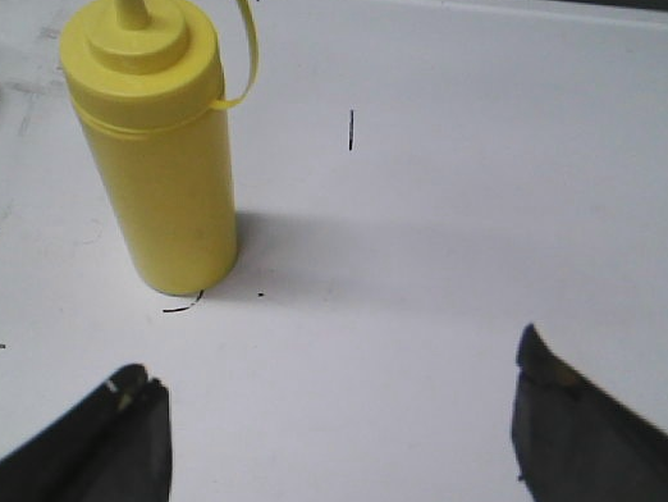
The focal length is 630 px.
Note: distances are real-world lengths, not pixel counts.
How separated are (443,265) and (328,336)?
0.289 feet

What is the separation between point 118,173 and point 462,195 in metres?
0.238

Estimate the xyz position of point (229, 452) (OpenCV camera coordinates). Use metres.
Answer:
(-0.054, 0.103, 0.327)

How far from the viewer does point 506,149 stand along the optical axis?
450 mm

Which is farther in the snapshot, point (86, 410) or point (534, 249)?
point (534, 249)

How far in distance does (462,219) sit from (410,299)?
7.1 cm

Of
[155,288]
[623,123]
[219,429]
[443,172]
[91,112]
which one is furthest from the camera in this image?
[623,123]

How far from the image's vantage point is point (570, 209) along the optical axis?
42.7cm

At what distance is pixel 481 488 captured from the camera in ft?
1.081

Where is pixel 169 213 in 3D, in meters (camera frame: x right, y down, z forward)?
(-0.077, -0.018, 0.294)

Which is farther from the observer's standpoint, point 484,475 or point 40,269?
point 40,269

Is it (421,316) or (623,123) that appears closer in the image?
(421,316)

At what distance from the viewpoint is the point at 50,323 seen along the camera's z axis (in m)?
0.353

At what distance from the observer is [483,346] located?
37.1 cm

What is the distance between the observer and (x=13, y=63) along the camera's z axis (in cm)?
44.8

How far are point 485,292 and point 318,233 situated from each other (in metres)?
0.110

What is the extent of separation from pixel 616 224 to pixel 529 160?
7.1 centimetres

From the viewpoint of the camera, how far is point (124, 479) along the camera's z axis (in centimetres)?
9.6

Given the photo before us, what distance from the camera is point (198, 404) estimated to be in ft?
1.108

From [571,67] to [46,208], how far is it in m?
0.400

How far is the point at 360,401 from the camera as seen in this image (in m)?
0.347

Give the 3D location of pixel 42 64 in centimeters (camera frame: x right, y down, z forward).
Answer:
(-21.0, -13.4, 45.1)

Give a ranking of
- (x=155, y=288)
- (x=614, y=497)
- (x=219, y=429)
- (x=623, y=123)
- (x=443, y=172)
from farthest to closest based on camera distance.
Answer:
(x=623, y=123), (x=443, y=172), (x=155, y=288), (x=219, y=429), (x=614, y=497)
